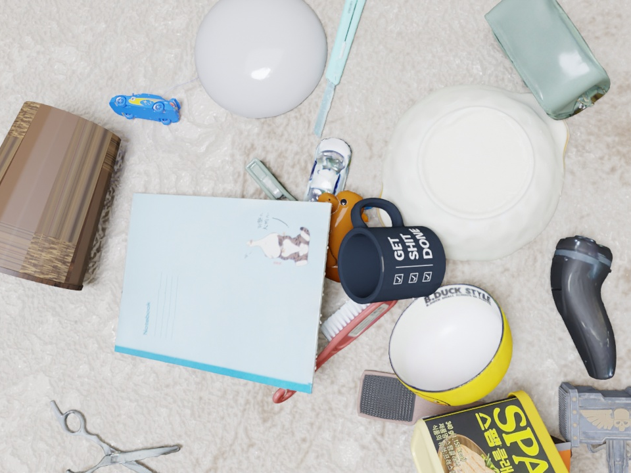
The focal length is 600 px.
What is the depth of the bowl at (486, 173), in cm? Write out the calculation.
Edges: (381, 172), (564, 172)
Real size ~ 18.3 cm
Size in pixels = 564 - 381 = 183 px
Distance = focal length * real size / size in pixels = 600 * 18.3 / 183 = 60.0 cm
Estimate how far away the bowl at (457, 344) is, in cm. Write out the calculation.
Edges: (388, 345), (512, 344)
Real size ~ 12.0 cm
Size in pixels = sqrt((512 - 388)**2 + (345 - 344)**2) = 124 px
Distance = focal length * real size / size in pixels = 600 * 12.0 / 124 = 58.1 cm
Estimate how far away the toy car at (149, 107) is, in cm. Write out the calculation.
Edges: (109, 101), (180, 113)
Real size ~ 8.0 cm
Size in pixels = sqrt((180 - 109)**2 + (113 - 101)**2) = 72 px
Distance = focal length * real size / size in pixels = 600 * 8.0 / 72 = 66.7 cm
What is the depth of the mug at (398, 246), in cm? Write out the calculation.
Edges: (337, 258), (446, 258)
Real size ~ 10.5 cm
Size in pixels = 446 - 337 = 109 px
Distance = focal length * real size / size in pixels = 600 * 10.5 / 109 = 57.8 cm
